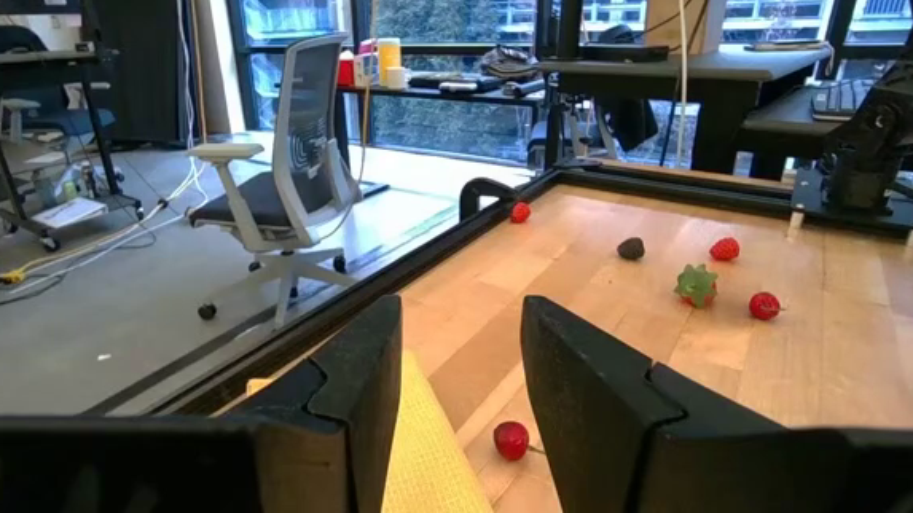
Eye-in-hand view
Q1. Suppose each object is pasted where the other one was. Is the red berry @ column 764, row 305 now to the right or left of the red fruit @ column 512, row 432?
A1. left

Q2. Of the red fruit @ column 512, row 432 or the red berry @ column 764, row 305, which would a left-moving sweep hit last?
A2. the red fruit

